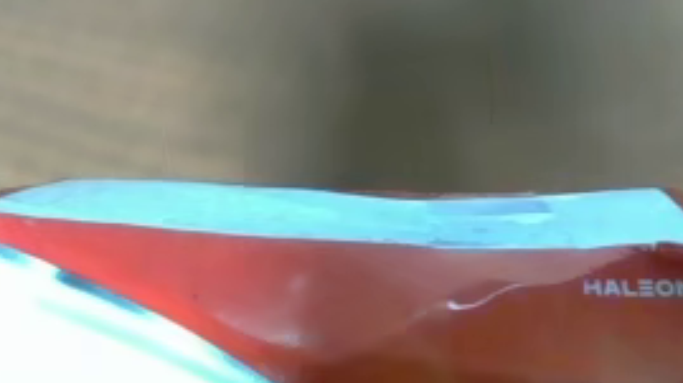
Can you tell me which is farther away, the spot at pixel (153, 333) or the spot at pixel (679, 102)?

spot at pixel (679, 102)

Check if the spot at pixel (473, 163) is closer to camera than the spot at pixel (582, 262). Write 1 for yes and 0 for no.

0

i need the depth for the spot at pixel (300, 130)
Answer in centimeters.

25.3

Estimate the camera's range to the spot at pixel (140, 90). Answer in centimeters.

25.8

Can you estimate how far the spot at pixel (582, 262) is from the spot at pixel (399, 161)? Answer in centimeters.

18.4

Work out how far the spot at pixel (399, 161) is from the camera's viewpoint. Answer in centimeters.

24.9

